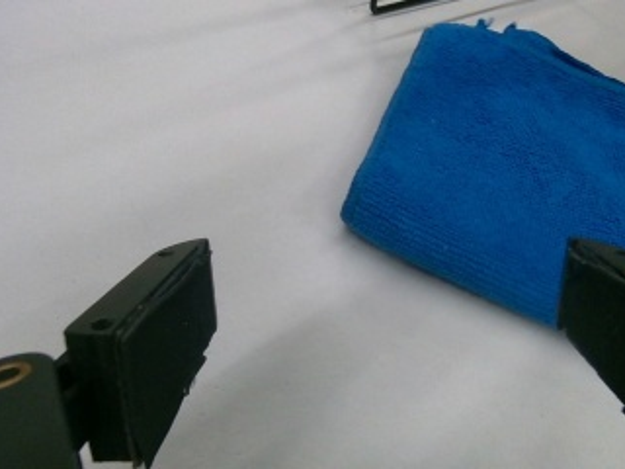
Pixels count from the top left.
(1) checking depth order, the cloth at <555, 186> or point <217, 434> nearer the camera?
A. point <217, 434>
B. the cloth at <555, 186>
Solution: A. point <217, 434>
(2) Give me the depth of point <26, 233>.
A. 6.2 in
B. 13.3 in
C. 9.1 in
D. 4.2 in
Solution: A. 6.2 in
(3) Depth order question: does point <608, 159> come after point <348, 366> going away from the camera?
A. Yes
B. No
Solution: A. Yes
(4) What's the range from the camera to point <567, 71>?
A. 4.4 in
B. 8.5 in
Solution: B. 8.5 in
(5) what depth is point <516, 118> at
A. 14.4 in
B. 4.3 in
C. 7.9 in
D. 26.5 in
Solution: C. 7.9 in
(6) How far does point <516, 118> sit from the cloth at <555, 186>?
A. 0.9 in
B. 1.7 in
C. 0.2 in
D. 0.5 in
Solution: B. 1.7 in
(7) How far back from the lens is point <145, 145>?
A. 15.8 in
B. 7.4 in
Solution: B. 7.4 in
